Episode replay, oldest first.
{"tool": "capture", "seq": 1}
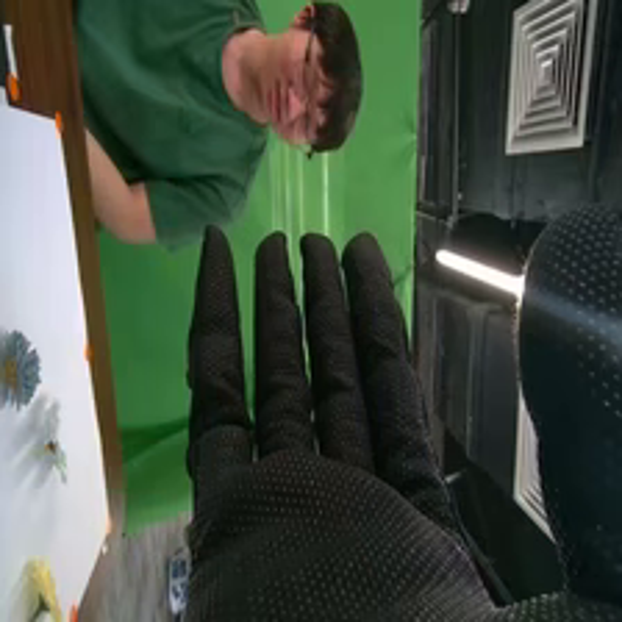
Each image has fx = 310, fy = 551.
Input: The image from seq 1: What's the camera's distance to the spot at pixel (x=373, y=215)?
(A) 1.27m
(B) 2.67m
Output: (A) 1.27m
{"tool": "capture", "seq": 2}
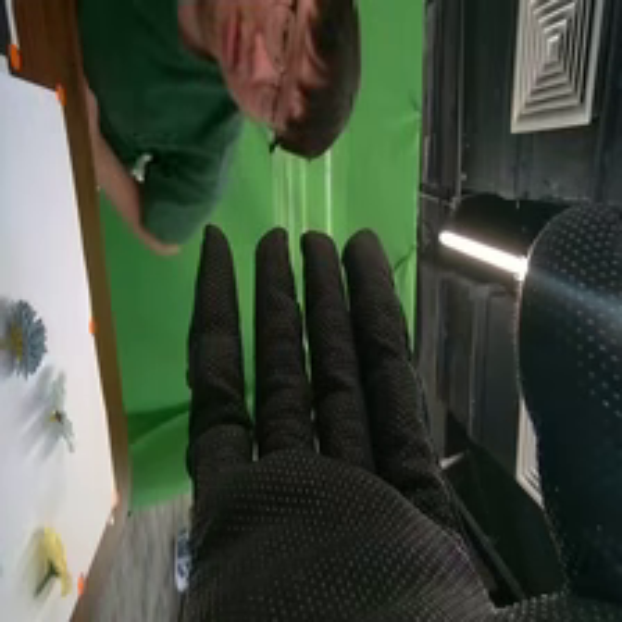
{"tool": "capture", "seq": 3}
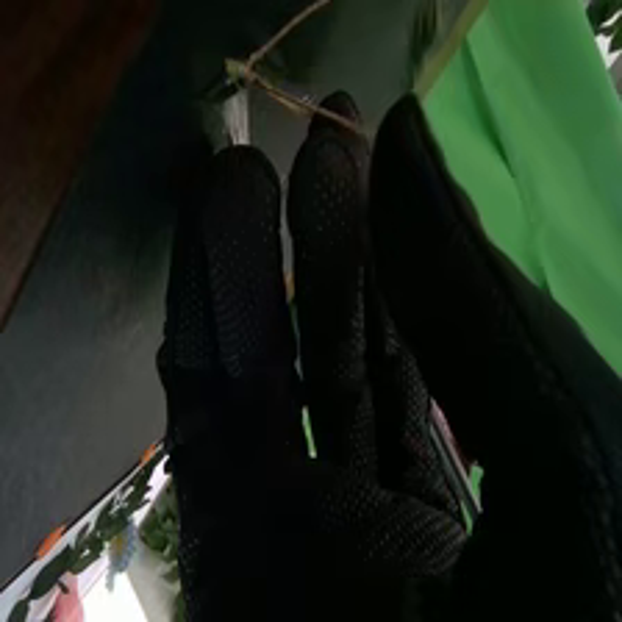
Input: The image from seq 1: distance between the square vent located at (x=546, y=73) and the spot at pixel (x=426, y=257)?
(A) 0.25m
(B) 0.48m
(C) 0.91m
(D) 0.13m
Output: (C) 0.91m
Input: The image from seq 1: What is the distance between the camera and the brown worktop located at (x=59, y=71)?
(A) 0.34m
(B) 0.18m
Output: (A) 0.34m
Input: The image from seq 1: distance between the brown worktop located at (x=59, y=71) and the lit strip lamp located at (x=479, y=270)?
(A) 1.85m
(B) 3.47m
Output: (A) 1.85m
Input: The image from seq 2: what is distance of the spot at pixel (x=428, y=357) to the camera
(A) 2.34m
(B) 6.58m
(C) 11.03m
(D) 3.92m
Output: (A) 2.34m
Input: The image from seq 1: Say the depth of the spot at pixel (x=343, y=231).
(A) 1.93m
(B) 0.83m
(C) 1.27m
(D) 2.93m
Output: (C) 1.27m
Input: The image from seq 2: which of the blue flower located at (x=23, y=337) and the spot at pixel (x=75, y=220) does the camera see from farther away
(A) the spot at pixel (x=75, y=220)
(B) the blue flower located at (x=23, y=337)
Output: (A) the spot at pixel (x=75, y=220)
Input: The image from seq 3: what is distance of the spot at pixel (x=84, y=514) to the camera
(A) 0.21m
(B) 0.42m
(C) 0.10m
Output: (A) 0.21m
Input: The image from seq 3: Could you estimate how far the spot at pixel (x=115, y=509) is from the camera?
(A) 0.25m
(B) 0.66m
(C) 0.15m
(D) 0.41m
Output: (A) 0.25m
